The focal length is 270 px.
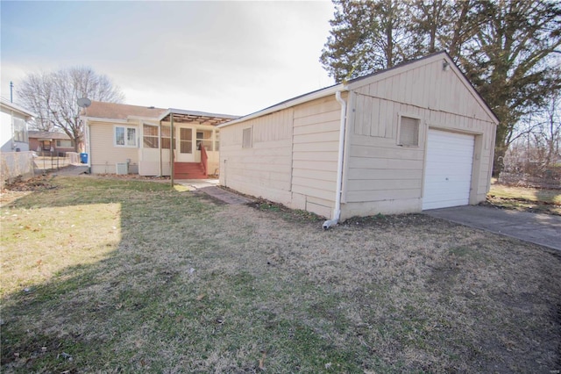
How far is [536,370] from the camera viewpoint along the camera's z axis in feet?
6.50

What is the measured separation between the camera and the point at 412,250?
4227mm

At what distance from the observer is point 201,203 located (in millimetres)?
7941

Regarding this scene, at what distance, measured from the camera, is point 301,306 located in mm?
2676

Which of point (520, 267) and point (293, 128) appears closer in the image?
point (520, 267)

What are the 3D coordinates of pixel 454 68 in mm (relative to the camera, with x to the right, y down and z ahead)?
(4521, -3063, 7109)

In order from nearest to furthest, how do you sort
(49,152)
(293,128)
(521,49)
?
(293,128) < (521,49) < (49,152)

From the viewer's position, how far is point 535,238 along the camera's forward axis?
4.91 meters

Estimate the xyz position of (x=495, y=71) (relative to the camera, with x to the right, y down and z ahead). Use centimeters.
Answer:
(946, -507, 1203)

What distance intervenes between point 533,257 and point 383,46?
47.2ft

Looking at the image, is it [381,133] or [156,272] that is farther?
[381,133]

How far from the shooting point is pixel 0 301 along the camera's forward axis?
2.57 metres

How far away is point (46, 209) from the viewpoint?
6430mm

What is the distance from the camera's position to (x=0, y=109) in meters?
13.8

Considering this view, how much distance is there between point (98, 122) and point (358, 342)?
18346mm

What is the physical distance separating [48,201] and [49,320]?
6643 mm

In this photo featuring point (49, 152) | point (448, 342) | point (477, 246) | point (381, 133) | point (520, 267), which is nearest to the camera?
point (448, 342)

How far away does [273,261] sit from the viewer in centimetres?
380

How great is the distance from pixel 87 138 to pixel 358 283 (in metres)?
18.6

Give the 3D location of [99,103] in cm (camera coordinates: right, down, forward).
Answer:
(-1233, -570, 1864)

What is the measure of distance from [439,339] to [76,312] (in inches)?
125

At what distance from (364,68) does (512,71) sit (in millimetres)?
6896

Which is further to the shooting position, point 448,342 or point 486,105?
point 486,105
